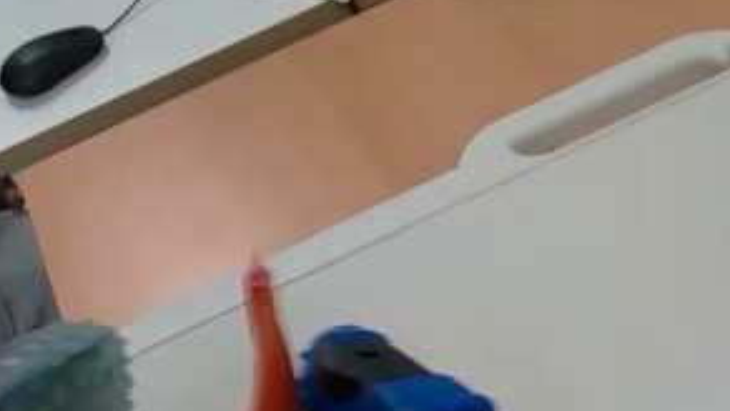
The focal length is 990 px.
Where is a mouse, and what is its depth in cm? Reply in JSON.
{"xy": [51, 56], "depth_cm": 89.1}
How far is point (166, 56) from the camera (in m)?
0.874
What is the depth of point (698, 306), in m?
0.328
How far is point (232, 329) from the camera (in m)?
0.369
